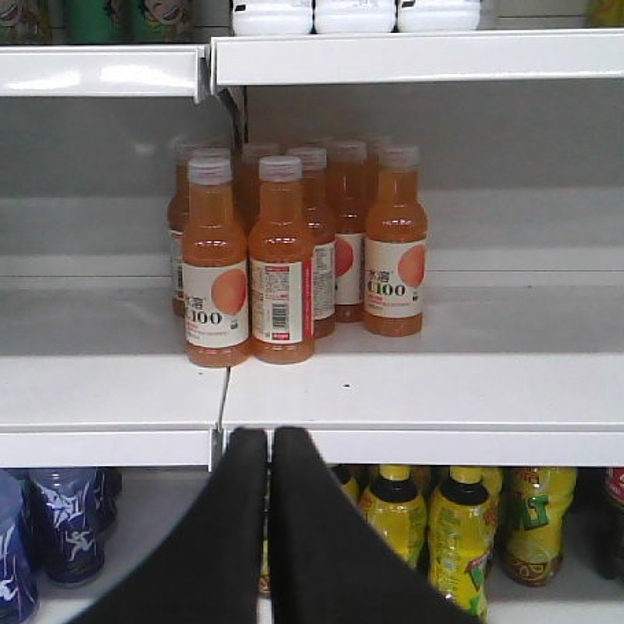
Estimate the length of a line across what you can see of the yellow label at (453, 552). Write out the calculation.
Real size ≈ 5.8 cm
Endpoints: (429, 550), (489, 556)
Apparent size = √((489 − 429)² + (556 − 550)²) = 60 px
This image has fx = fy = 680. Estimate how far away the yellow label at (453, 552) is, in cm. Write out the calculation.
Distance from the camera = focal length × real size ÷ apparent size = 680 × 5.8 ÷ 60 = 65.7 cm
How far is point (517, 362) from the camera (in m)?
0.665
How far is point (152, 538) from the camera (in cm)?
87.6
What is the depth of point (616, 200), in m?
0.831
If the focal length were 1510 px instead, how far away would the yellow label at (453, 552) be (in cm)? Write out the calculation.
Distance from the camera = focal length × real size ÷ apparent size = 1510 × 5.8 ÷ 60 = 146.0 cm
